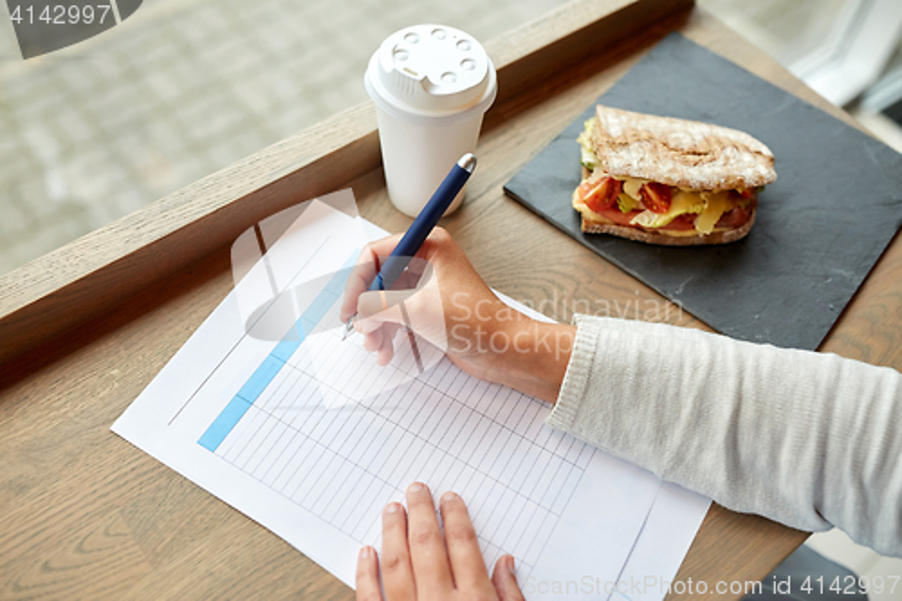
The physical length of the white paper sheet comes to roughly 31.7cm.
In reality, the white paper sheet is 20.0cm wide.
To grasp the plastic cup lid, the gripper must open about 7.4cm.
At its longest, the sandwich measures roughly 12.8cm.
The distance of the white coffee cup at <428, 107> from the plastic cup lid at <432, 74> is about 1.8cm.
Judging from the image, the white coffee cup is about 11.1cm long.
Measured across, the blue pen at <421, 228> comes to 1.1cm.
